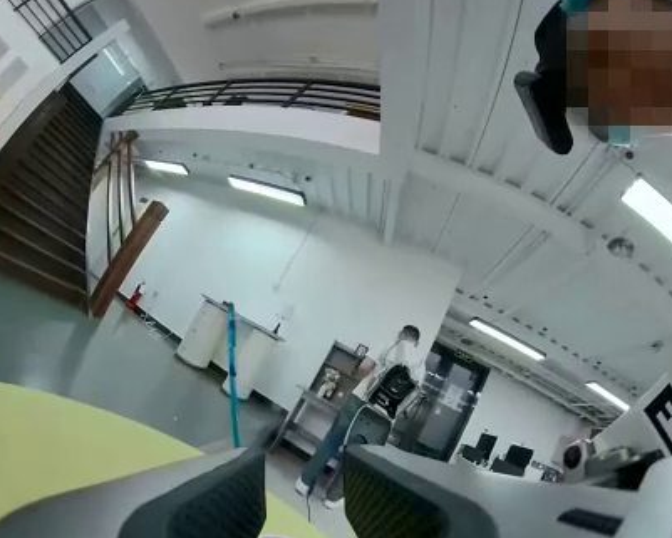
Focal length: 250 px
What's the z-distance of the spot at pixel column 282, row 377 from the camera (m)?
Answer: Approximately 2.488 m.
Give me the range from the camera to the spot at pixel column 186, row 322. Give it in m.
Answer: Estimated at 2.903 m.
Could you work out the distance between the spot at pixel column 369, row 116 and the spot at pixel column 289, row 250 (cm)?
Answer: Just about 178.7 cm.
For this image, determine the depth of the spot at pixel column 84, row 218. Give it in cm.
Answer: Somewhere near 212.0 cm.
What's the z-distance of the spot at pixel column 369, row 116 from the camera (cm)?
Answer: Maybe 257.3 cm.
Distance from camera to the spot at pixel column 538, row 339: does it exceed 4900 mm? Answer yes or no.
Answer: No.
